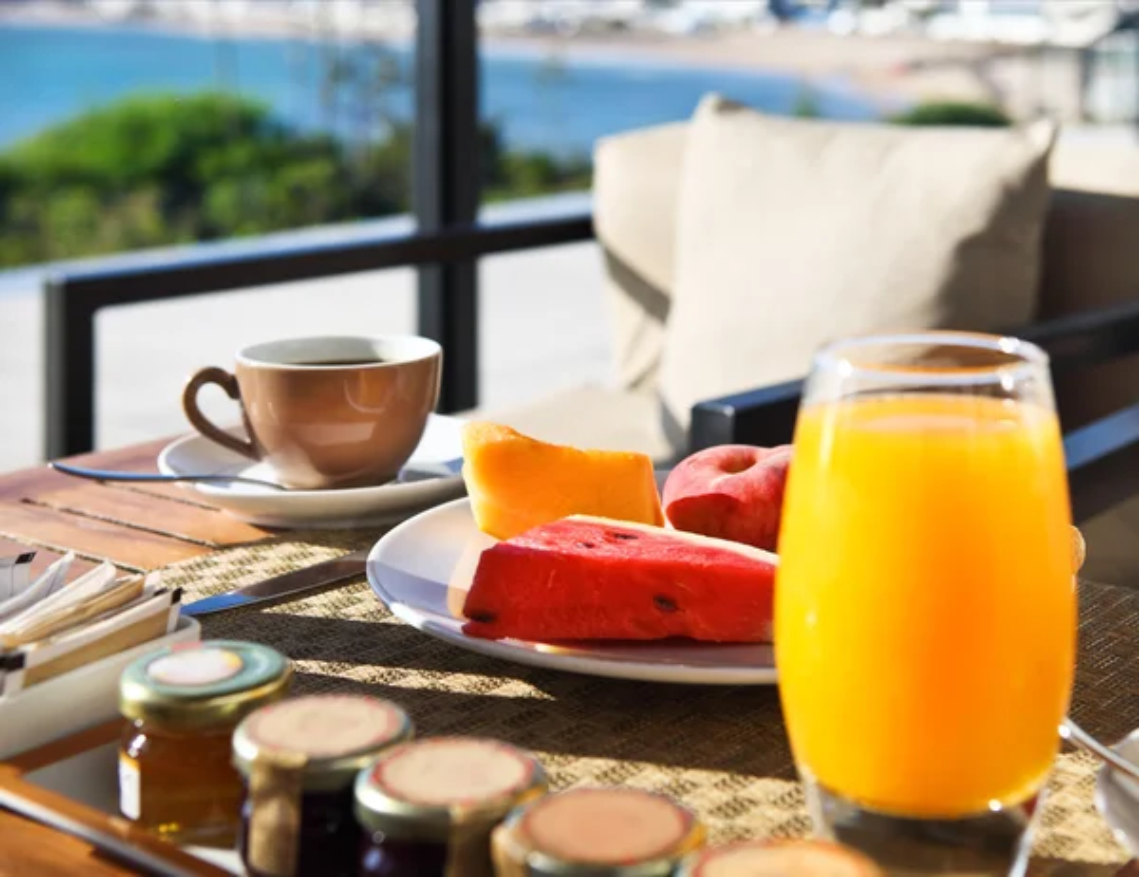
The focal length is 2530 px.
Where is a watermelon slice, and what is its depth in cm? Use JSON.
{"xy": [619, 583], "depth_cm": 107.7}
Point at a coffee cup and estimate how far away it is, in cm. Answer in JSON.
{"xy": [327, 407], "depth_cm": 134.9}
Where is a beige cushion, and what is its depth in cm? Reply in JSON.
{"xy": [840, 242], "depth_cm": 223.6}
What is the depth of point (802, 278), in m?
2.252
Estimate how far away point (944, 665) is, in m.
0.862
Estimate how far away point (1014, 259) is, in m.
2.141
